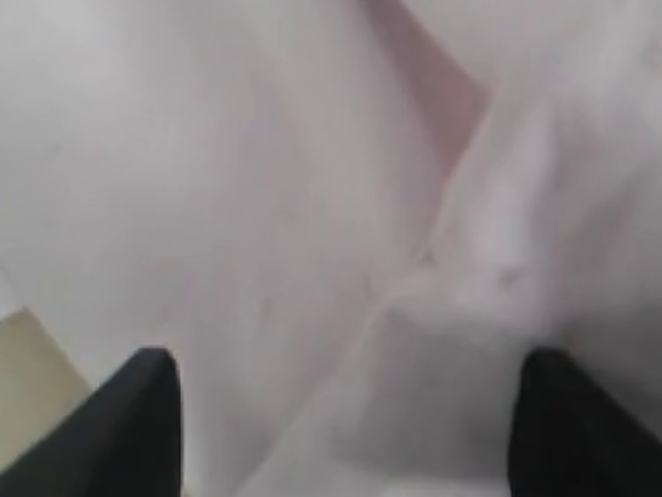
[INFO] depth reading for the spot at pixel (x=174, y=6): 17.1cm
[INFO] depth reading for the spot at pixel (x=363, y=221): 16.3cm
[INFO] distance the spot at pixel (x=363, y=221) to the spot at pixel (x=174, y=6): 5.8cm
[INFO] farther from lens, the spot at pixel (x=308, y=138) or the spot at pixel (x=2, y=430): the spot at pixel (x=2, y=430)
[INFO] range to the spot at pixel (x=342, y=94): 16.2cm
[INFO] the spot at pixel (x=393, y=69) depth estimate: 15.6cm
[INFO] depth at the spot at pixel (x=186, y=68): 17.1cm
